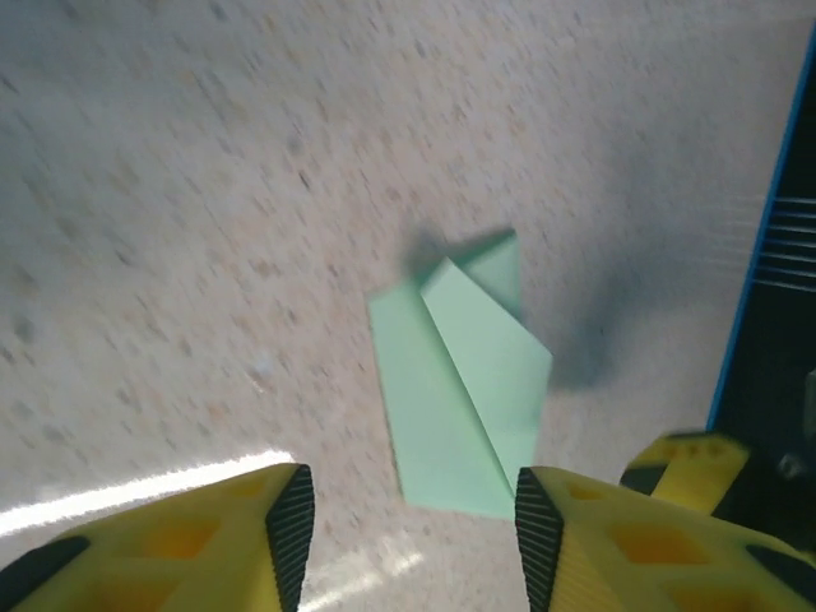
### hmm, the thin pale mint-green paper sheet near (451, 468)... left of my hand or right?
Right.

### How much more forward travel do the fingers need to be level with the thin pale mint-green paper sheet near (451, 468) (millimetres)?
118 millimeters.

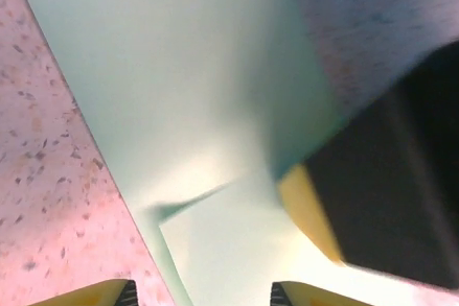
### hmm, the pale green paper near (171, 22)... left of my hand or right?
Left.

### How much more forward travel do the fingers need to be level with the pale green paper near (171, 22) (millimetres)?
94 millimeters.

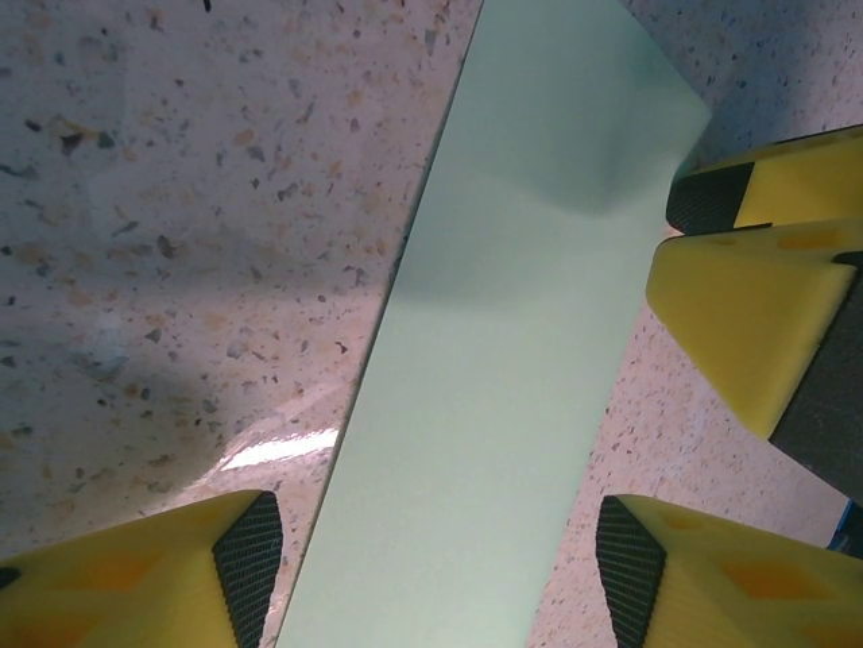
### hmm, the pale green paper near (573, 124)... left of my hand or right?
Right.

### How much more forward travel do the fingers need to be level with the pale green paper (millimetres)?
71 millimeters.

